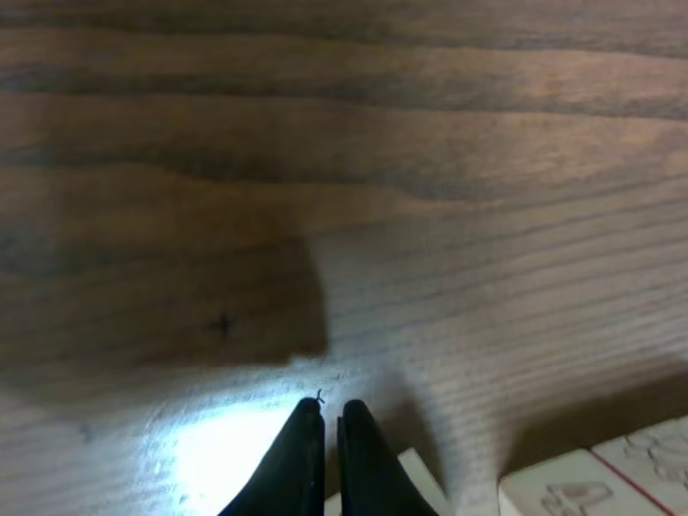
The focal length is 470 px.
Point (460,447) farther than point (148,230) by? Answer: About 3.0 cm.
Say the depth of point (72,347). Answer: Looks like 9.7 cm.
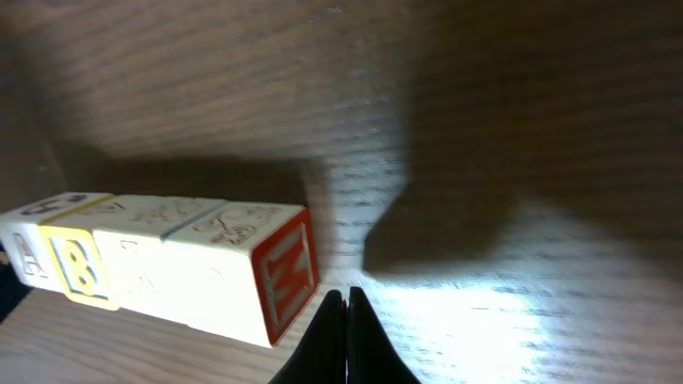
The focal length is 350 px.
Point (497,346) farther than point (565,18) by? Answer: About 2.8 cm.
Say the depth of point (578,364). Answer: Looks like 8.6 cm.
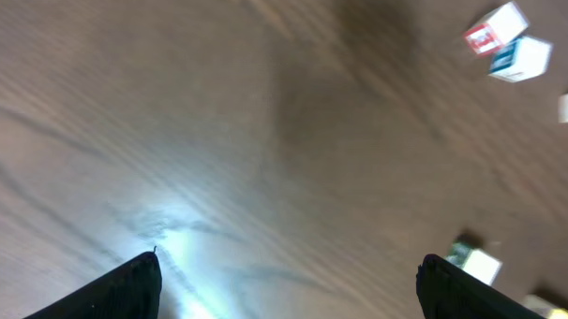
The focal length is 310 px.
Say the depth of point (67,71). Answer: Looks like 26.2 cm.
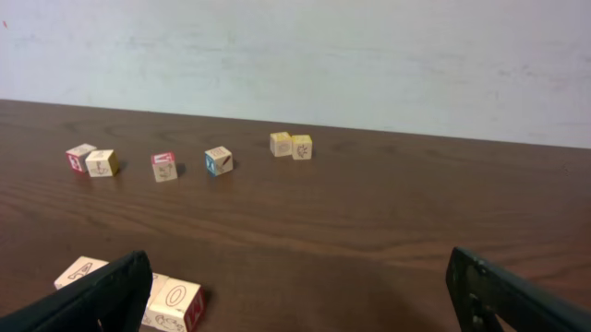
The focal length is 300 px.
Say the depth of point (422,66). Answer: Looks like 50.7 cm.
